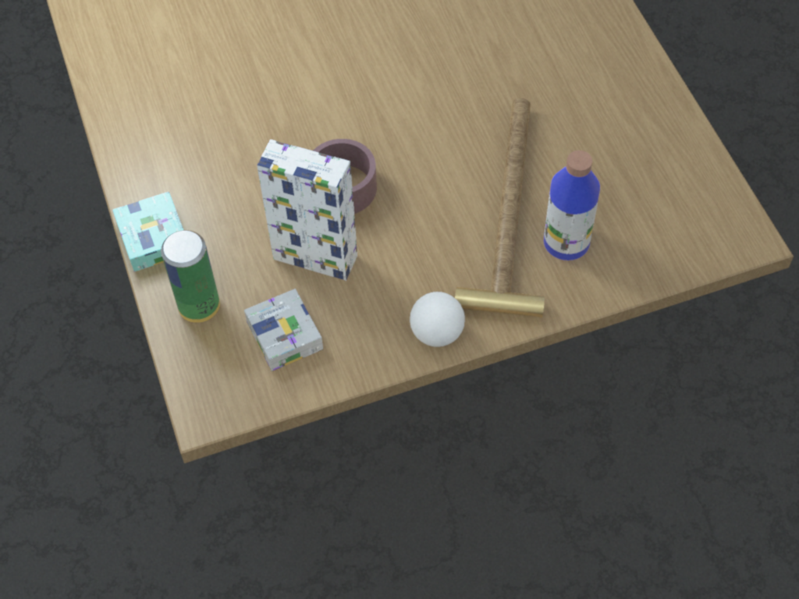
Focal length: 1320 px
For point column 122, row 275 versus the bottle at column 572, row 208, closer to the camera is the bottle at column 572, row 208.
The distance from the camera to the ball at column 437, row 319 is 157 cm.
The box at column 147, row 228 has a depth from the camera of 169 cm.
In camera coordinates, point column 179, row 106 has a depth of 183 cm.
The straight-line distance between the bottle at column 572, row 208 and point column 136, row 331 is 124 cm.
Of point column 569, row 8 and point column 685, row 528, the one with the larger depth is point column 685, row 528.
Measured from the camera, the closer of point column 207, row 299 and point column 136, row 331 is point column 207, row 299.
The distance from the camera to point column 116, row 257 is 267 cm.
